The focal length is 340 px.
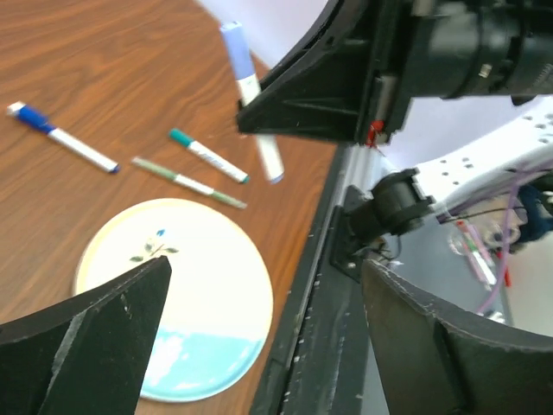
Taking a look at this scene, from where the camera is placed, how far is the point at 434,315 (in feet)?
0.30

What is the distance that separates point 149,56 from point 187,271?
0.33m

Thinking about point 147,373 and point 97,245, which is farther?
point 97,245

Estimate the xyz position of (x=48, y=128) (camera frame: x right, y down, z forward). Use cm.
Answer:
(-23.9, -8.4, 34.1)

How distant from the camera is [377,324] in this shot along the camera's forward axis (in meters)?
0.12

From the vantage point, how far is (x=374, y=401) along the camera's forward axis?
44.4 cm

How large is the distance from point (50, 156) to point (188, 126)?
18.3 centimetres

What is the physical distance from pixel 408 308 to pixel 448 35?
157 mm

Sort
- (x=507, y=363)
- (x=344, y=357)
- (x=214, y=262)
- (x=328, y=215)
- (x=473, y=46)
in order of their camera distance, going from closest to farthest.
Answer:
1. (x=507, y=363)
2. (x=473, y=46)
3. (x=214, y=262)
4. (x=344, y=357)
5. (x=328, y=215)

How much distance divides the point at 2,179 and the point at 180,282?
187mm

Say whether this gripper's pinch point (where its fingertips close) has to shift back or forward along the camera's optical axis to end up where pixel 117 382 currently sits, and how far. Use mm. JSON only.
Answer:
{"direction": "back", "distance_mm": 48}

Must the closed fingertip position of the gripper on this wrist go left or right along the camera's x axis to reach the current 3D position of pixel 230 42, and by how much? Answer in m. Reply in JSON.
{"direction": "left", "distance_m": 0.023}

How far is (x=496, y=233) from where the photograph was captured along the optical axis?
888mm

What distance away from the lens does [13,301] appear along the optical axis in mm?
268

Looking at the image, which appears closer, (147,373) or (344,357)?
(147,373)

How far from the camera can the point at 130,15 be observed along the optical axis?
0.51m

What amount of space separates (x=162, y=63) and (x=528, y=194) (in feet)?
4.36

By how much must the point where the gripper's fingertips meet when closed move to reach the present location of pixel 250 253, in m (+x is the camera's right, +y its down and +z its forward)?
(-0.032, 0.030, 0.275)

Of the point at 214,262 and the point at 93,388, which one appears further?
the point at 214,262

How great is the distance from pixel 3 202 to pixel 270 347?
0.30 m

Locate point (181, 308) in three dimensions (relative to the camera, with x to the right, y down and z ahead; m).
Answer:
(-0.102, 0.100, 0.342)

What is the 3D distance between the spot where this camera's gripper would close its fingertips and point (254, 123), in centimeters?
11.5

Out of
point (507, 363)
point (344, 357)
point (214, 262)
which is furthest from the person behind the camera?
point (344, 357)

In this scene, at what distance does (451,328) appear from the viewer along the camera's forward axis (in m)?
0.08

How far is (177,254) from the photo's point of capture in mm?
367

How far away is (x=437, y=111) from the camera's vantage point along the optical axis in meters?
0.71

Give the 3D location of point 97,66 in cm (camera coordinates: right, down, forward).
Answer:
(-23.6, -18.4, 42.6)
